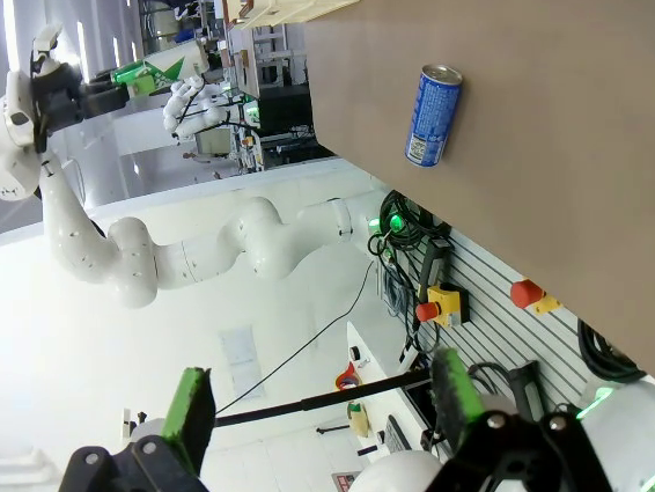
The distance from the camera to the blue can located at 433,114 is 0.491 m.
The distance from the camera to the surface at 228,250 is 0.946 m.
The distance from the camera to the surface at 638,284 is 0.293 m.
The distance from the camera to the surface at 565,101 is 0.332 m.
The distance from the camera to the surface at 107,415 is 2.114 m.
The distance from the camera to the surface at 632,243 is 0.294 m.
